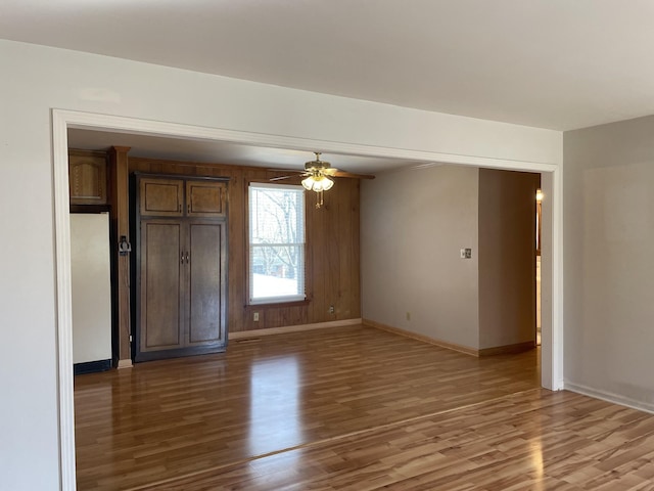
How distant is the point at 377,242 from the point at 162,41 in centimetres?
562

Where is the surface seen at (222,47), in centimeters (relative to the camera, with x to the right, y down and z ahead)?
(-52, -98, 247)

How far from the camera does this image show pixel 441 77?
2943 millimetres

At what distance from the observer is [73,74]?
8.26 ft

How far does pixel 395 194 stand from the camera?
729cm

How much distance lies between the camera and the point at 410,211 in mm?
7016

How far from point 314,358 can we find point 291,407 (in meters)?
1.69

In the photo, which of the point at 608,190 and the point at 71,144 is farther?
the point at 71,144

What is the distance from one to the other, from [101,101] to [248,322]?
485 centimetres

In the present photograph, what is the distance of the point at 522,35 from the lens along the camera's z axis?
2.30 meters

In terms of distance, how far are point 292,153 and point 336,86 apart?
286 cm

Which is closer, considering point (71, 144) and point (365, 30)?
point (365, 30)

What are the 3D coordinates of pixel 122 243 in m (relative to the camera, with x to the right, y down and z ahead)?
(-2.24, -0.02, 5.43)

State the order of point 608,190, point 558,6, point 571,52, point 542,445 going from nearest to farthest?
point 558,6 < point 571,52 < point 542,445 < point 608,190

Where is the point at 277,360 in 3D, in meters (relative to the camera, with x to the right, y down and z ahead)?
(-0.57, 1.33, 5.76)

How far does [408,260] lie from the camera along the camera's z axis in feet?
23.1

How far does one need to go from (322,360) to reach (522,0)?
178 inches

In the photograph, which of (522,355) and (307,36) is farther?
(522,355)

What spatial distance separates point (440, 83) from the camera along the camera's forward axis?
10.0ft

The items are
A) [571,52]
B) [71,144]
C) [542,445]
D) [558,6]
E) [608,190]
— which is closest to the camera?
[558,6]

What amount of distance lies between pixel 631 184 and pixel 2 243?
174 inches

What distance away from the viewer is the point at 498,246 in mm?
6043

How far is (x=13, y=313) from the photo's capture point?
240 centimetres
